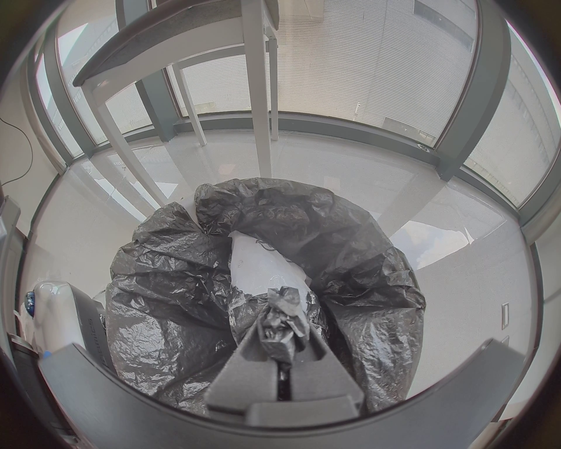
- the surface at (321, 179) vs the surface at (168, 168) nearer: The surface at (321, 179).
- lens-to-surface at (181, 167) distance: 535 mm.
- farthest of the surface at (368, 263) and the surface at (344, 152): The surface at (344, 152).
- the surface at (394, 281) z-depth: 83 mm.
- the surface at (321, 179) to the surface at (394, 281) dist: 430 mm.
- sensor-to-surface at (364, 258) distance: 103 mm.
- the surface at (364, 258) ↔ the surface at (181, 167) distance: 692 mm.
